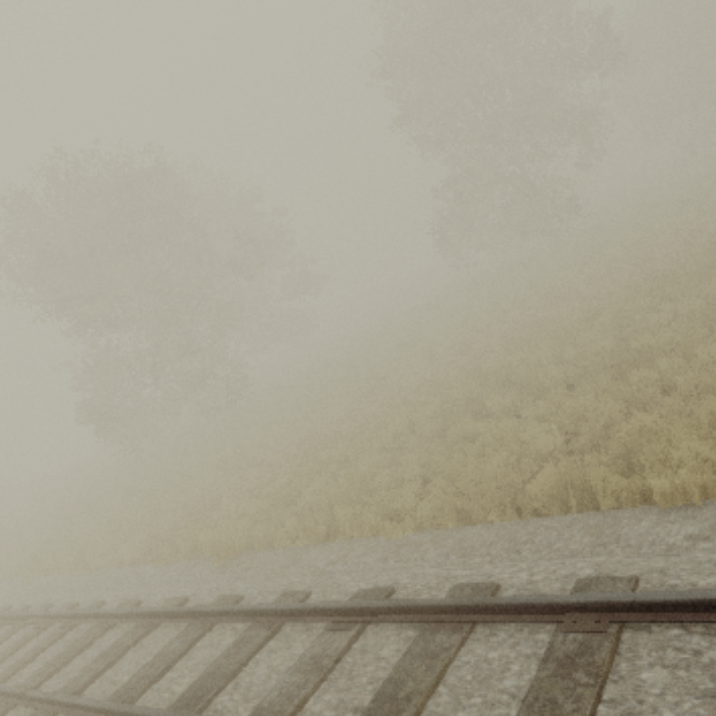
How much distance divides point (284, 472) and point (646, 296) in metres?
9.32

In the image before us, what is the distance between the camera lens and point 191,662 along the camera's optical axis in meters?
7.89

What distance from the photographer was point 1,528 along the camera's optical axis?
1076 inches

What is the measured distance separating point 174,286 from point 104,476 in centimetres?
868

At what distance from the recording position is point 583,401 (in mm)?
10209

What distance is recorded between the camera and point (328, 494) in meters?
11.9

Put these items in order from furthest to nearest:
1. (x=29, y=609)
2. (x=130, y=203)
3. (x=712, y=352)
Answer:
(x=130, y=203) > (x=29, y=609) > (x=712, y=352)

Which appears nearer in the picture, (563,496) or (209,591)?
(563,496)

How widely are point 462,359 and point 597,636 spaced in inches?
551

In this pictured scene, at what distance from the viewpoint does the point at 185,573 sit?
38.2ft

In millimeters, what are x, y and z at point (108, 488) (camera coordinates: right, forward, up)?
(-9754, 26964, -5216)

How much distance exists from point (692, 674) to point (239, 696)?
444 centimetres

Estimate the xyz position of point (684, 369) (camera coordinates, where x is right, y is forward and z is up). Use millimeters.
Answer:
(5217, 9780, -183)

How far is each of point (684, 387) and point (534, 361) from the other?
538 cm

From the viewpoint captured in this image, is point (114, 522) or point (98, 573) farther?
point (114, 522)

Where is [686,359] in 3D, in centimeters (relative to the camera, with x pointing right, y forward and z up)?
(563, 1049, -2)

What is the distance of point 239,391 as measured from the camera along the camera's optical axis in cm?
2768

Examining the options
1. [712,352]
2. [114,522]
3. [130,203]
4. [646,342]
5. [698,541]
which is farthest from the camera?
[130,203]

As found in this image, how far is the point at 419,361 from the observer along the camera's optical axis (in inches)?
825

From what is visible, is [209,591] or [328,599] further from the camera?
[209,591]
